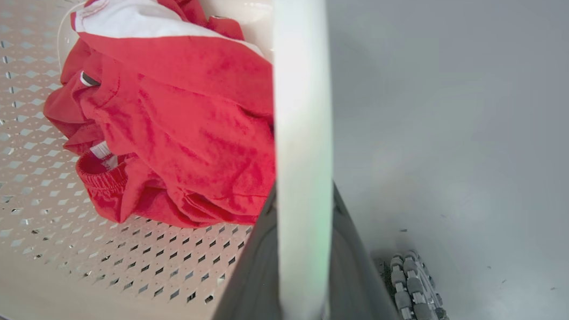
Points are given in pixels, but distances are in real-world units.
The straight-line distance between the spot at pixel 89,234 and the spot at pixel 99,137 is 4 in.
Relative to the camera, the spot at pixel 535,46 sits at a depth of 7 in.
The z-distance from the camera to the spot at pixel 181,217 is 10 in.
